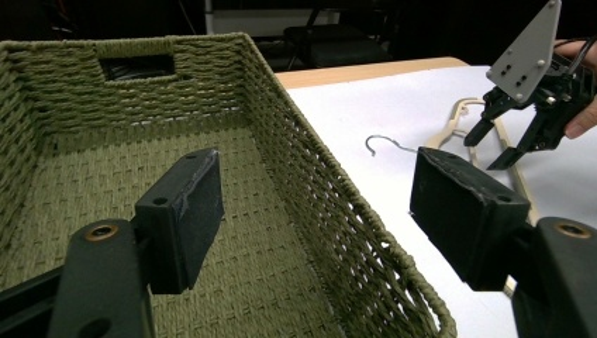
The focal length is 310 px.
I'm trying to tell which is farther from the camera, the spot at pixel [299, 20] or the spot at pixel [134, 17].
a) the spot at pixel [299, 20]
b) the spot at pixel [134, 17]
a
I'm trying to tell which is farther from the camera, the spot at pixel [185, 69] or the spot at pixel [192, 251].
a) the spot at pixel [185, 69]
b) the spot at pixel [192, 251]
a
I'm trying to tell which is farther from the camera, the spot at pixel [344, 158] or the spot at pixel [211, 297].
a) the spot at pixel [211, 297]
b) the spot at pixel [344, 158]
b
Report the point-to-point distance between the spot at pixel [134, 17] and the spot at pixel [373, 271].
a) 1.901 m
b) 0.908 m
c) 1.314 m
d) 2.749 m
a
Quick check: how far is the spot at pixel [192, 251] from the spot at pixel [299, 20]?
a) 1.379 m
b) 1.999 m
b
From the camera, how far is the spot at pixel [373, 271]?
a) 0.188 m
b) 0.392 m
a
